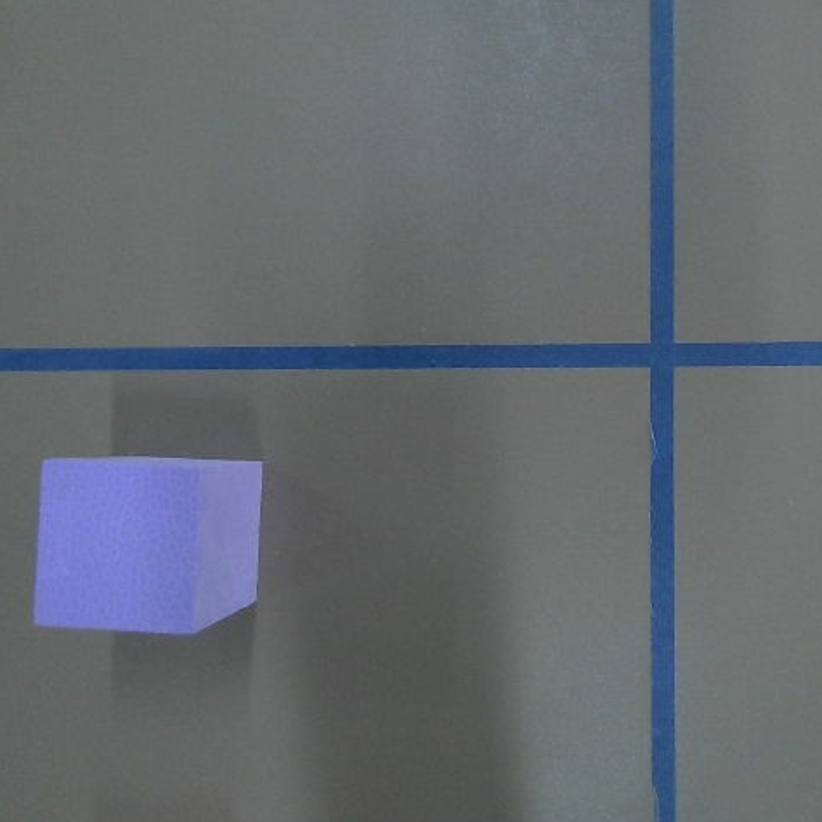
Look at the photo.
| the purple block width | 3.3 in |
